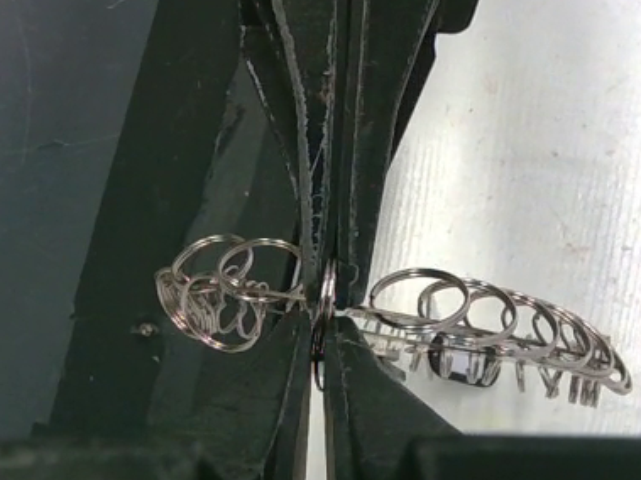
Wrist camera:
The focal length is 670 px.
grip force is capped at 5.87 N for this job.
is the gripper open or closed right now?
it's nearly closed, with the fingertips pinched around a metal ring.

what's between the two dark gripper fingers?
a metal ring is between the fingers, with more metal rings on either side.

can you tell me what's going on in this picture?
a dark gripper is pinching a bunch of shiny metal rings, with a pale ridged surface on the right and a dark surface on the left.

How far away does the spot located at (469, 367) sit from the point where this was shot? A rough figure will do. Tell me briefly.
Maybe 33 cm.

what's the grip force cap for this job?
5.87 N

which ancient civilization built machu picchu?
the inca

